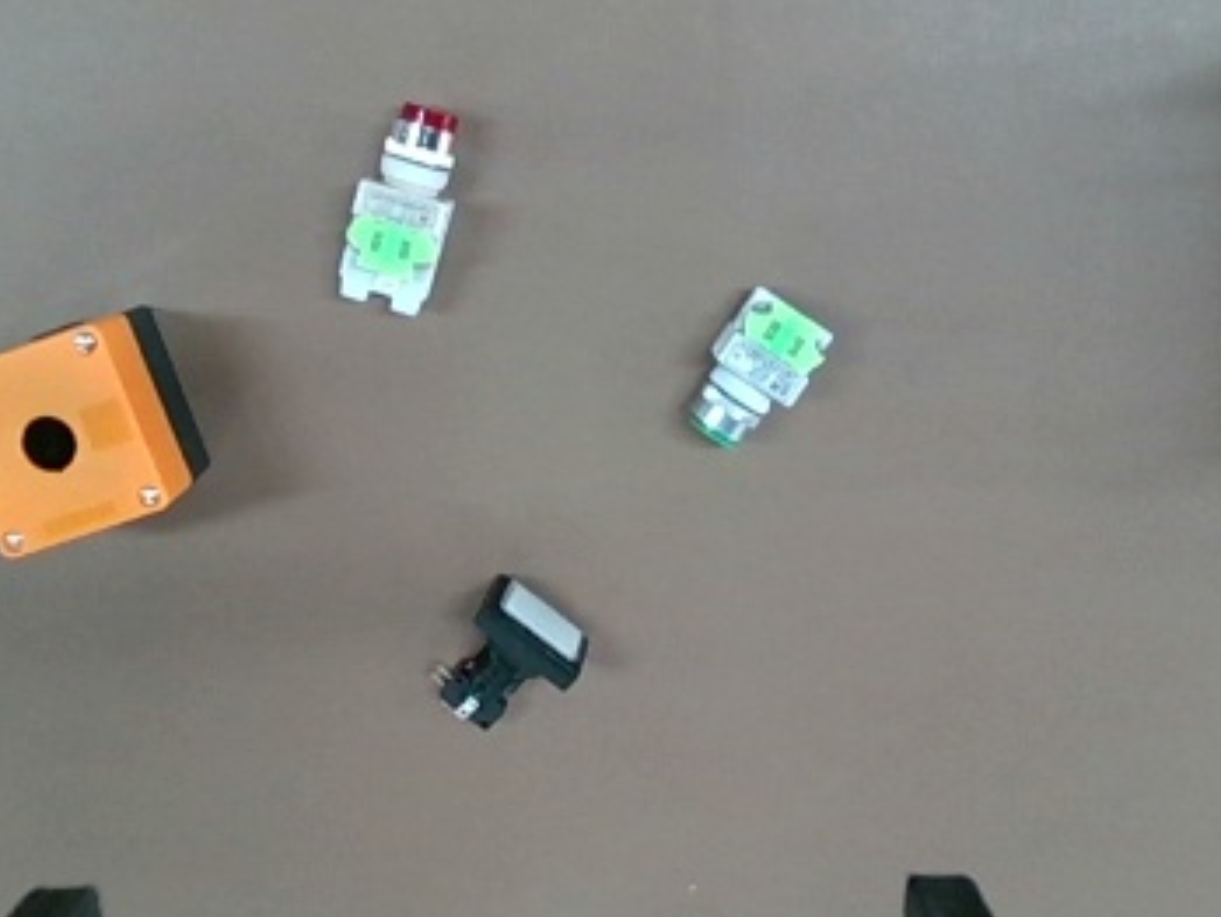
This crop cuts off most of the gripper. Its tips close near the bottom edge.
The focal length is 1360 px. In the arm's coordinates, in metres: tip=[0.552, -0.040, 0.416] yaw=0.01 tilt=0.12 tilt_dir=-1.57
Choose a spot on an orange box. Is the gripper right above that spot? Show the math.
Orange box: pixel (71, 428)
Spot straight below the gripper: (574, 339)
Offset right in the picture ≈ -0.194 m
Offset up in the picture ≈ -0.019 m
Picture right, in the arm's axes = (cos(yaw), sin(yaw)) = (cos(0.01), sin(0.01)) = (1.000, 0.010)
Picture up, in the arm's axes = (-sin(yaw), cos(yaw)) = (-0.010, 1.000)
Move = offset right × picture right + offset up × picture up = -0.194 × (1.000, 0.010) + (-0.019) × (-0.010, 1.000) = (-0.194, -0.021) m
Target = tip + move = (0.552, -0.040) + (-0.194, -0.021) = (0.358, -0.061) m
Distance to move = √((-0.194)² + (-0.021)²) = 0.195 m
Lined up (within 0.02 m)? 0.195 ≥ 0.02, so no
